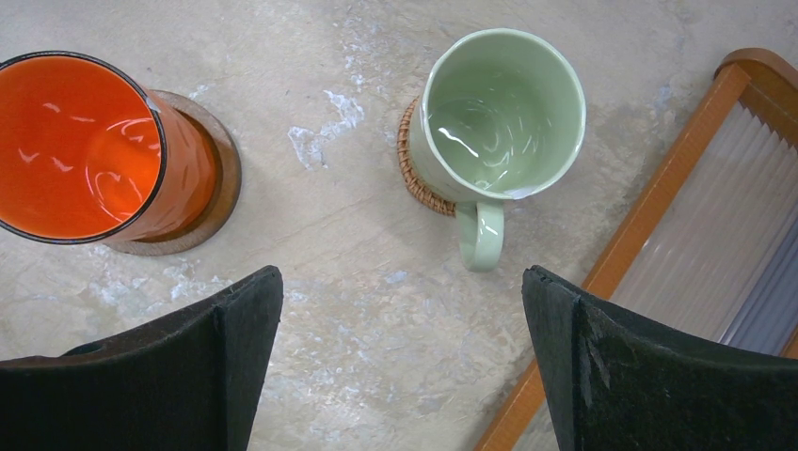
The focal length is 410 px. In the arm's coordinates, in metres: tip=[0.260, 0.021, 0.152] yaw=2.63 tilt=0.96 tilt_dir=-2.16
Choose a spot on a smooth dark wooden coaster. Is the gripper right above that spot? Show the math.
Smooth dark wooden coaster: pixel (165, 244)
Going straight down, the gripper lands at: (384, 264)
Offset right in the picture ≈ -0.146 m
Offset up in the picture ≈ 0.014 m
Picture right, in the arm's axes = (cos(yaw), sin(yaw)) = (cos(2.63), sin(2.63)) = (-0.872, 0.490)
Picture up, in the arm's axes = (-sin(yaw), cos(yaw)) = (-0.490, -0.872)
Move = offset right * picture right + offset up * picture up = -0.146 * (-0.872, 0.490) + 0.014 * (-0.490, -0.872) = (0.120, -0.084) m
New position = tip + move = (0.260, 0.021) + (0.120, -0.084) = (0.380, -0.063) m
Length of the move = sqrt(0.120^2 + (-0.084)^2) = 0.146 m
Lined up (within 0.02 m)? 0.146 >= 0.02, so no
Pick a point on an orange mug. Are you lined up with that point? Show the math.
Orange mug: pixel (109, 168)
Going straight down, the gripper lands at: (384, 264)
Offset right in the picture ≈ -0.176 m
Offset up in the picture ≈ 0.063 m
Picture right, in the arm's axes = (cos(yaw), sin(yaw)) = (cos(2.63), sin(2.63)) = (-0.872, 0.490)
Picture up, in the arm's axes = (-sin(yaw), cos(yaw)) = (-0.490, -0.872)
Move = offset right * picture right + offset up * picture up = -0.176 * (-0.872, 0.490) + 0.063 * (-0.490, -0.872) = (0.123, -0.141) m
New position = tip + move = (0.260, 0.021) + (0.123, -0.141) = (0.383, -0.120) m
Length of the move = sqrt(0.123^2 + (-0.141)^2) = 0.187 m
Lined up (within 0.02 m)? 0.187 >= 0.02, so no
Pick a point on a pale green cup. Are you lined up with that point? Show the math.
Pale green cup: pixel (497, 126)
Going straight down, the gripper lands at: (384, 264)
Offset right in the picture ≈ 0.080 m
Offset up in the picture ≈ 0.099 m
Picture right, in the arm's axes = (cos(yaw), sin(yaw)) = (cos(2.63), sin(2.63)) = (-0.872, 0.490)
Picture up, in the arm's axes = (-sin(yaw), cos(yaw)) = (-0.490, -0.872)
Move = offset right * picture right + offset up * picture up = 0.080 * (-0.872, 0.490) + 0.099 * (-0.490, -0.872) = (-0.118, -0.047) m
New position = tip + move = (0.260, 0.021) + (-0.118, -0.047) = (0.142, -0.026) m
Length of the move = sqrt((-0.118)^2 + (-0.047)^2) = 0.127 m
Lined up (within 0.02 m)? 0.127 >= 0.02, so no
